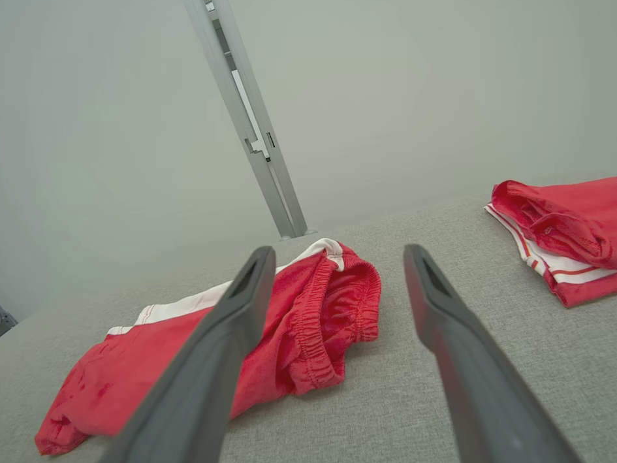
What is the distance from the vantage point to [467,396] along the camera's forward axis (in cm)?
6.2

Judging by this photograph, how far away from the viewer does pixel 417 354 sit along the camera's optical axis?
251 millimetres

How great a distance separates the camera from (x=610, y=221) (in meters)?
0.272

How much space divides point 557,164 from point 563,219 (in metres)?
0.585

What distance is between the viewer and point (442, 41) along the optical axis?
24.57 inches

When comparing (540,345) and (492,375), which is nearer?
(492,375)

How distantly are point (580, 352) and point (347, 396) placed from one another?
16.8 cm

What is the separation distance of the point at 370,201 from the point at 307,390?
610 millimetres

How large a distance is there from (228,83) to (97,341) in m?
0.546

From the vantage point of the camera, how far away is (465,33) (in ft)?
2.015

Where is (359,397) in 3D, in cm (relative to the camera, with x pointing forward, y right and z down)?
(23.7, 3.8, 12.3)

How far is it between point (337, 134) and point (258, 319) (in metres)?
0.689

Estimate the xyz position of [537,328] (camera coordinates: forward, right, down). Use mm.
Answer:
(236, 176, 75)

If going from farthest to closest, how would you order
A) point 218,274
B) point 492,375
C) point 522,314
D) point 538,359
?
1. point 218,274
2. point 522,314
3. point 538,359
4. point 492,375

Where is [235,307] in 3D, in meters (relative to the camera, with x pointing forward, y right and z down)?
(0.082, -0.018, 0.019)

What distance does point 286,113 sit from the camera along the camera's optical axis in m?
0.718

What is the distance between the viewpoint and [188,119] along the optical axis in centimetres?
74.3

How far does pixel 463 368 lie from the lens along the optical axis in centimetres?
6.6

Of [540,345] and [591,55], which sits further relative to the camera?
[591,55]

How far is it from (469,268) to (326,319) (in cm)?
16.1

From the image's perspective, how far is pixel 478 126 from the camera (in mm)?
690

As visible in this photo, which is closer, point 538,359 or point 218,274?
point 538,359

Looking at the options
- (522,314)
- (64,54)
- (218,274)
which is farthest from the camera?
(64,54)
